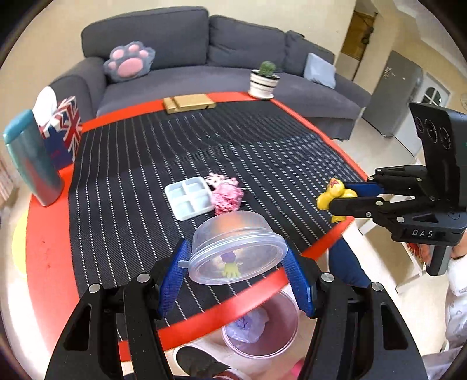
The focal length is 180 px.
toward the white divided tray at pixel <188, 197>, the camera-relative depth direction for the yellow duck: farther
To reach the white divided tray at pixel <188, 197>, the yellow duck would have to move horizontally in the image, toward the left.
